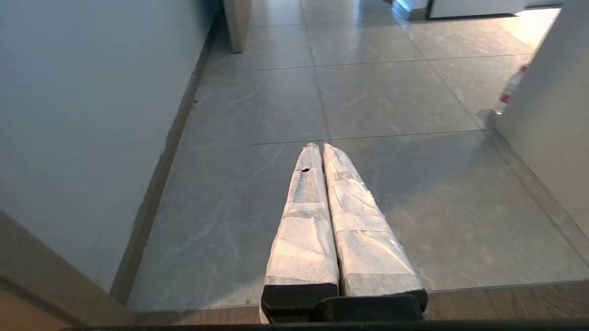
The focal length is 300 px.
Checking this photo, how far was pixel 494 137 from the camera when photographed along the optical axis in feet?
3.774

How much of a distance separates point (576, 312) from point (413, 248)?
37.2 cm

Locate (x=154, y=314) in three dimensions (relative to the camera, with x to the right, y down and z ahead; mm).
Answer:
(-341, 357, 735)

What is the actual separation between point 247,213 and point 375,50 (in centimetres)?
129.0

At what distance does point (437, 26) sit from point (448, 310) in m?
1.840

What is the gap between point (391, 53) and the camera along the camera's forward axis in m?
1.679

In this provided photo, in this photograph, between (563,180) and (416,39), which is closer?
(563,180)

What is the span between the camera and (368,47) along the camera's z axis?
68.82 inches

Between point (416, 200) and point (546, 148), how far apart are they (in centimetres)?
45.4

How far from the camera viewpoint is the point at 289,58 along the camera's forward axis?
1.681m

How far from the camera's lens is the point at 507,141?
3.676 ft

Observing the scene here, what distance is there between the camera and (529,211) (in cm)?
90.4

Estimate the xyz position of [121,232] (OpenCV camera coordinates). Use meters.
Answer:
(-0.449, 0.163, 0.780)

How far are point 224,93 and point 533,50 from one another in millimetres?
1701

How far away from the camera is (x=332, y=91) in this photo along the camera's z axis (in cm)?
142.3

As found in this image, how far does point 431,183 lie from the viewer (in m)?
0.998

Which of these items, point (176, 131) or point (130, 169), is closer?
point (130, 169)

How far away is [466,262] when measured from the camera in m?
0.799

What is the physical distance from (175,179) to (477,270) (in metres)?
0.969

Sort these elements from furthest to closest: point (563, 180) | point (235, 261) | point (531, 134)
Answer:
point (531, 134), point (563, 180), point (235, 261)

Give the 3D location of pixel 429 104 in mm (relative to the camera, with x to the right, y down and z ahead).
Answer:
(606, -292, 1320)

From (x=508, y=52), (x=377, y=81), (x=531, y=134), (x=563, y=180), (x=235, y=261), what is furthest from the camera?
(x=508, y=52)

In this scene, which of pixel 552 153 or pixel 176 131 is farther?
pixel 176 131
